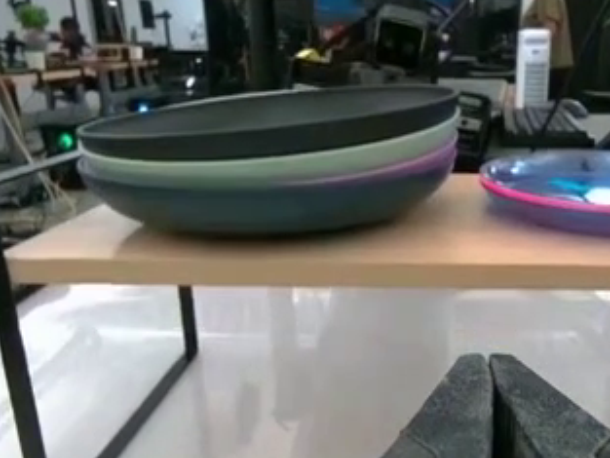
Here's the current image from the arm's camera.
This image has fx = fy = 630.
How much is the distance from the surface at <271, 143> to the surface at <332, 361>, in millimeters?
My estimate is 284 mm.
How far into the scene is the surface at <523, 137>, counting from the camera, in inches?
Depth: 40.8 in.
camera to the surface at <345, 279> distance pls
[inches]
Somewhere near 11.0 in.
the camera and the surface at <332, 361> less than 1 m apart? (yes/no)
Yes.
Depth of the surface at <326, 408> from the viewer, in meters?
I'd estimate 0.450 m.
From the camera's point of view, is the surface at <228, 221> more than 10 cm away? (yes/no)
Yes.
